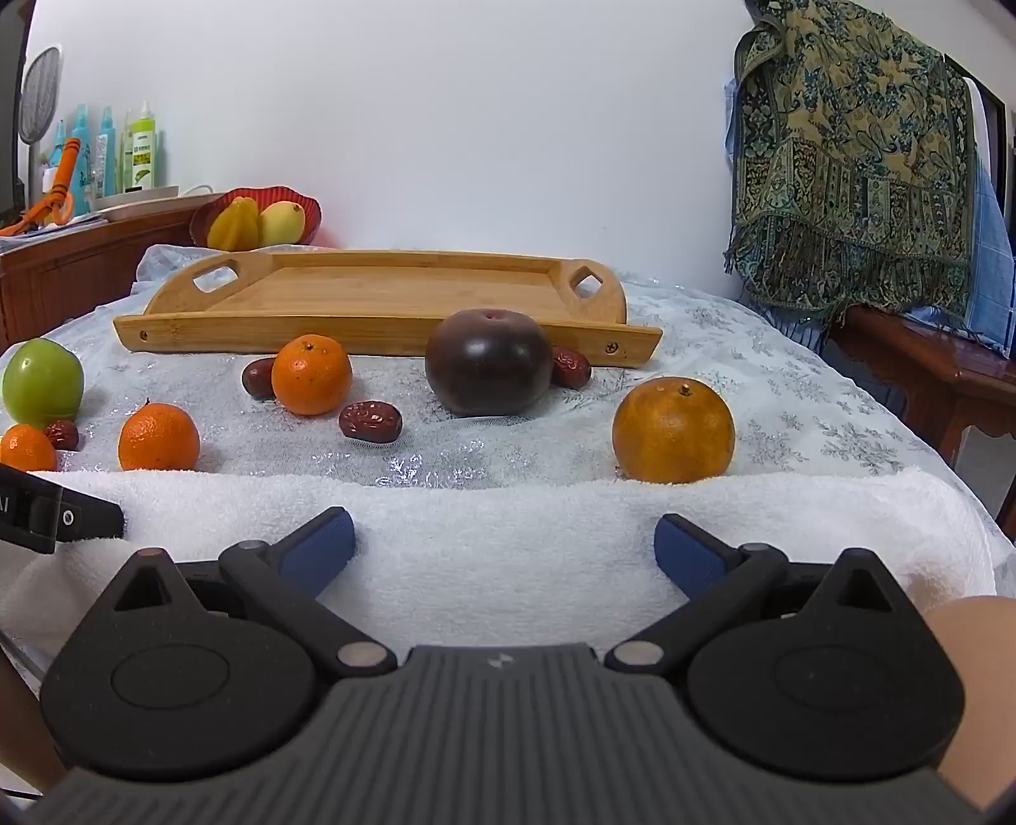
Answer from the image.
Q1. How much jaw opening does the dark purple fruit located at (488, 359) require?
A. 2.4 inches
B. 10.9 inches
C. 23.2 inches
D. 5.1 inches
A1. A. 2.4 inches

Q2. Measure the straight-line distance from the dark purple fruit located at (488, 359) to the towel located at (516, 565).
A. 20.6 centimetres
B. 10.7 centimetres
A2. B. 10.7 centimetres

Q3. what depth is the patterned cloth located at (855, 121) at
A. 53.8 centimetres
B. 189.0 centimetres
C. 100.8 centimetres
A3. A. 53.8 centimetres

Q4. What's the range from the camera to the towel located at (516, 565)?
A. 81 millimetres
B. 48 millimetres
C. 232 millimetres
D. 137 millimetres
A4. D. 137 millimetres

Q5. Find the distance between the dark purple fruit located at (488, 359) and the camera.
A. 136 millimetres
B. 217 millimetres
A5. B. 217 millimetres

